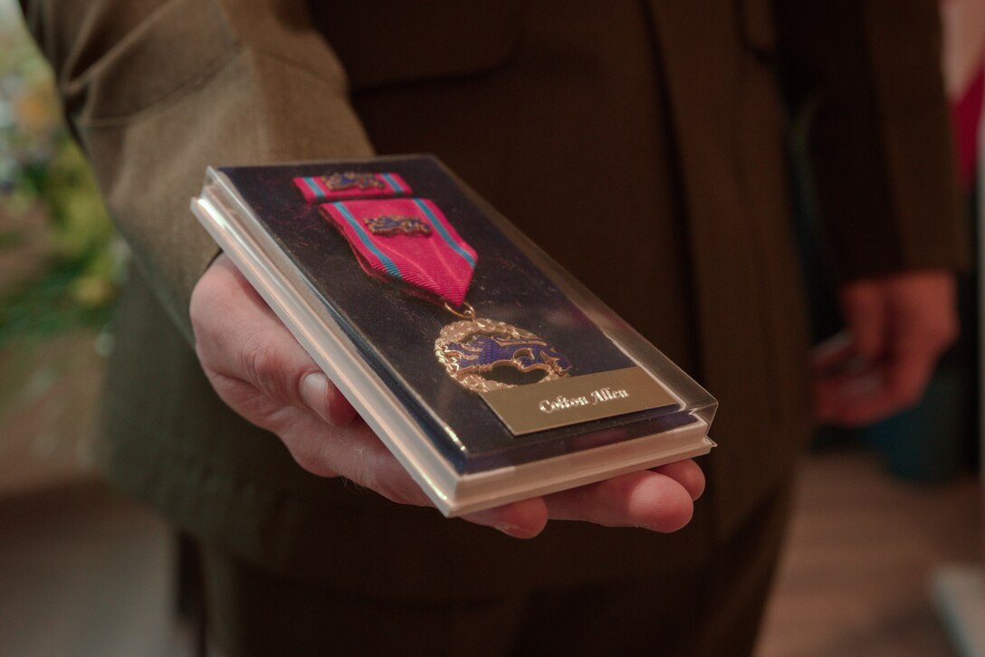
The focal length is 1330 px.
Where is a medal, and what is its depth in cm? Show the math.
Location: (444, 282)
Endpoints: (357, 200), (530, 381)
Size in pixels = √((530 − 357)² + (381 − 200)²) = 250 px
Real size ≈ 6.7 cm
Depth = focal length × real size / size in pixels = 1330 × 6.7 / 250 = 35.6 cm
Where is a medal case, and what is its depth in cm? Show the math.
Location: (435, 345)
Endpoints: (207, 171), (664, 463)
Size in pixels = √((664 − 207)² + (463 − 171)²) = 542 px
Real size ≈ 13.9 cm
Depth = focal length × real size / size in pixels = 1330 × 13.9 / 542 = 34.1 cm
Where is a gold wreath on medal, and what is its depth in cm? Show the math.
Location: (494, 353)
Endpoints: (435, 343), (570, 366)
Size in pixels = √((570 − 435)² + (366 − 343)²) = 137 px
Real size ≈ 3.5 cm
Depth = focal length × real size / size in pixels = 1330 × 3.5 / 137 = 34.0 cm
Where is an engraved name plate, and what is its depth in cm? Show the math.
Location: (577, 399)
Endpoints: (493, 409), (664, 389)
Size in pixels = √((664 − 493)² + (409 − 389)²) = 172 px
Real size ≈ 4.3 cm
Depth = focal length × real size / size in pixels = 1330 × 4.3 / 172 = 33.2 cm
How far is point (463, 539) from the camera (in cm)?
42.4
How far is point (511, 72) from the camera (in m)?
0.438
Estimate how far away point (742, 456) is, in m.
0.470
